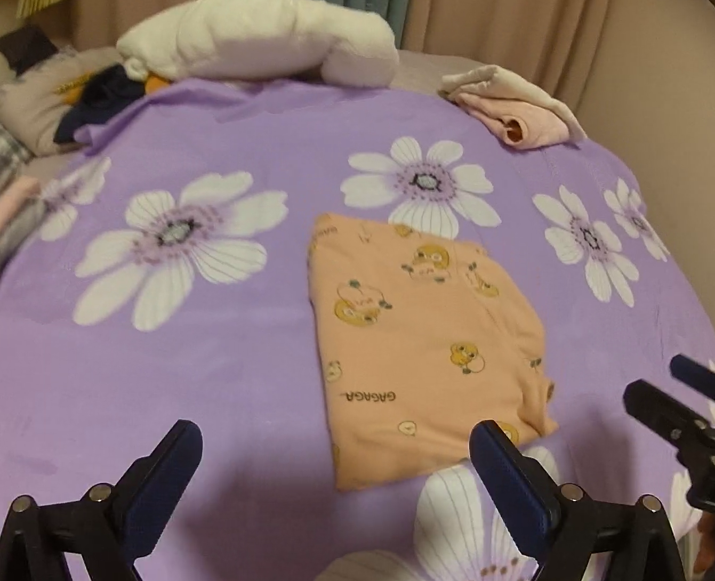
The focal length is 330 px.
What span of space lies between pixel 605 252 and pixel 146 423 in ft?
2.086

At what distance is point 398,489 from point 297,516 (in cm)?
6.7

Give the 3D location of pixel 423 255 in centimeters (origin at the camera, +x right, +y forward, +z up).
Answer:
(6.1, 30.3, 3.4)

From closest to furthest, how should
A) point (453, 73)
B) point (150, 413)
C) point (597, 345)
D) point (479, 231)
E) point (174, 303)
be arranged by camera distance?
point (150, 413) < point (174, 303) < point (597, 345) < point (479, 231) < point (453, 73)

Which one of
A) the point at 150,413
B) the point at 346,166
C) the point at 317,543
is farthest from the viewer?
the point at 346,166

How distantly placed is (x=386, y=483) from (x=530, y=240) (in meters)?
0.364

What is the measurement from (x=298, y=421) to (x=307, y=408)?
1.2cm

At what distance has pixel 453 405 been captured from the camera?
0.207 meters

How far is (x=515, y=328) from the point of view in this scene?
0.822ft

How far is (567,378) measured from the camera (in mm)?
261

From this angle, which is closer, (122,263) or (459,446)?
(459,446)

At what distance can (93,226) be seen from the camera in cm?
31.9

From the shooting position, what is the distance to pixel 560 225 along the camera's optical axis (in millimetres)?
439

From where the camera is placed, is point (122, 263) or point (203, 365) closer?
point (203, 365)

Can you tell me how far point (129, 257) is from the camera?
29.3cm

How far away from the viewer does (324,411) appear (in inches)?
8.46

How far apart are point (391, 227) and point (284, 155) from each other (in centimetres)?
22.7

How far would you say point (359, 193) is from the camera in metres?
0.411

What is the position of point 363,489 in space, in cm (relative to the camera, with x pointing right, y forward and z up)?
(0.5, 18.0, -12.5)

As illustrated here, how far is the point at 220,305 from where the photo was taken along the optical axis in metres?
0.266

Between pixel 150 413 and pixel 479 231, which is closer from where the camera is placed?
pixel 150 413

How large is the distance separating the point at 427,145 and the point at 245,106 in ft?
1.048

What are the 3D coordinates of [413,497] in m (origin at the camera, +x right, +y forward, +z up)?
(0.038, 0.180, -0.132)
